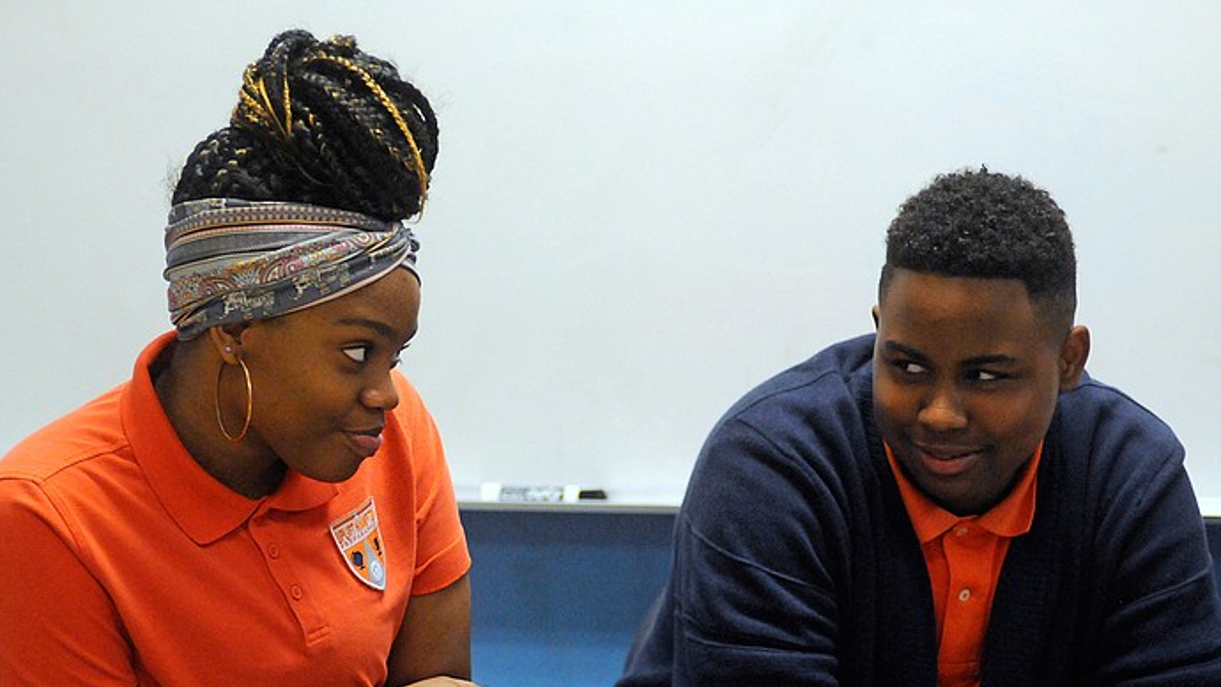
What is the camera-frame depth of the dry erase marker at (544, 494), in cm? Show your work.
Edge pixels: (480, 493), (608, 495)
Physical span across the line of sight ≈ 12.1 cm
Span in pixels = √((608 - 480)² + (495 - 493)²) = 128 px
Focal length ≈ 4040 px
Depth = focal length × physical span / span in pixels = 4040 × 12.1 / 128 = 381.9 cm
